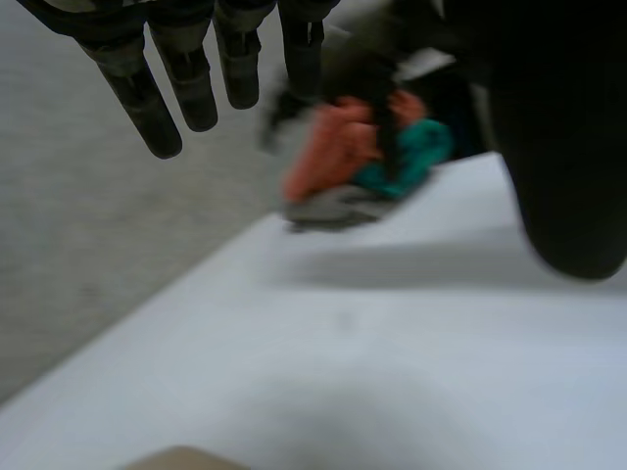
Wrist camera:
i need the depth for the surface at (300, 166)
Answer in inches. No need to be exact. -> approximately 22 in
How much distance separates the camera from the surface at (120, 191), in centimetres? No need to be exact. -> approximately 71 cm
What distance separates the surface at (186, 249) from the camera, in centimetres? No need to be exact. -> approximately 79 cm
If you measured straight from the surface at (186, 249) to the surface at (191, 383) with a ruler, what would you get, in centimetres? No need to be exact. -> approximately 47 cm
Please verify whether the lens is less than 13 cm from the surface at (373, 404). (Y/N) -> N
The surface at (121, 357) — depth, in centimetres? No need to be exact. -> approximately 51 cm
